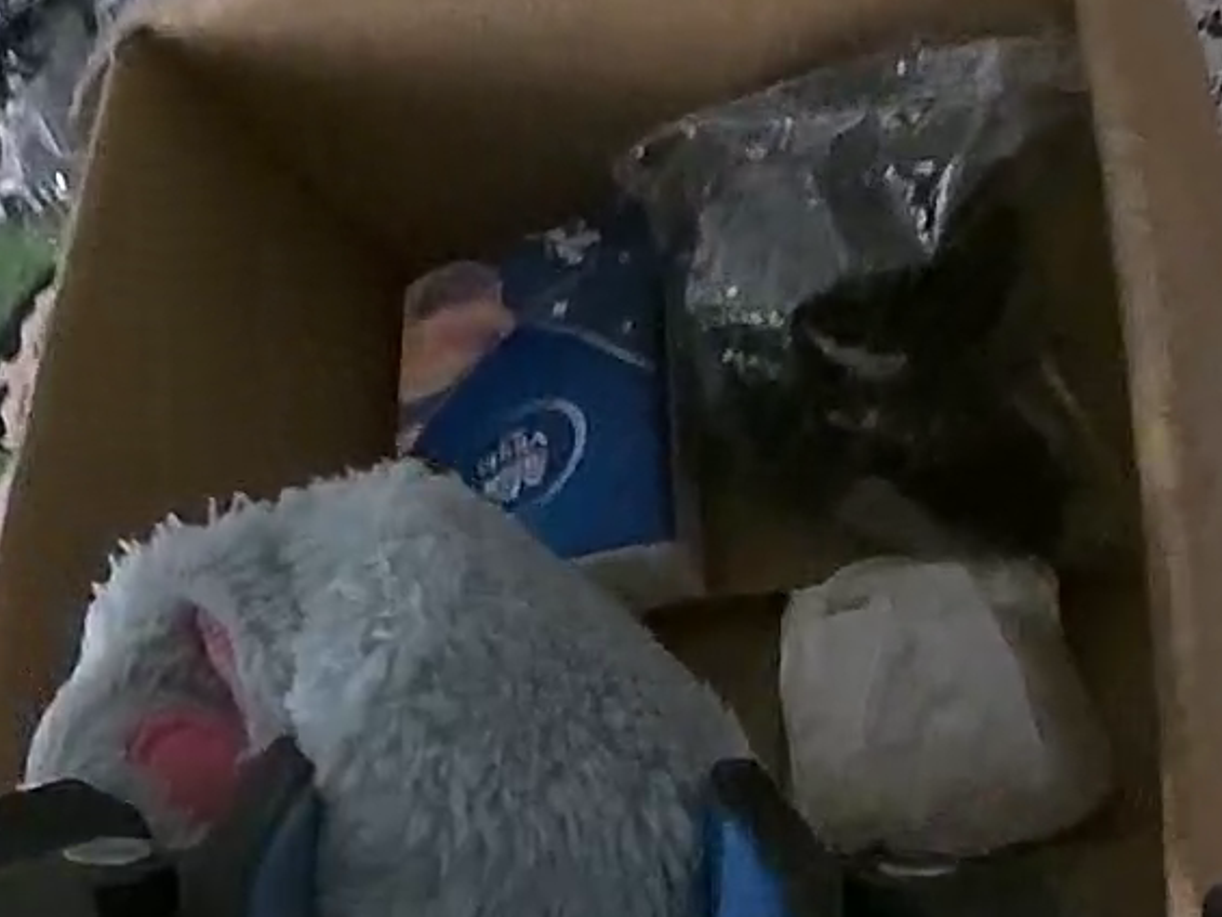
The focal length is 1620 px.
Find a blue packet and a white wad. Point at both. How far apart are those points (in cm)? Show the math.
Blue packet: pixel (546, 403), depth ~ 26.1 cm
White wad: pixel (941, 701), depth ~ 20.8 cm
Difference across the image ~ 6.5 cm
Depth difference = 26.1 - 20.8 = 5.3 cm
Total distance = sqrt(difference across the image**2 + depth difference**2) = sqrt(6.5**2 + 5.3**2) = 8.4 cm
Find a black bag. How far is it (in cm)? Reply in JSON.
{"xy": [879, 299], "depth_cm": 20.8}
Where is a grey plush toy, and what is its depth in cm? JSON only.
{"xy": [476, 701], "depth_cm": 13.1}
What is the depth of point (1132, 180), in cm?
15.4
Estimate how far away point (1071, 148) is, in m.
0.193
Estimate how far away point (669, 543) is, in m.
0.242
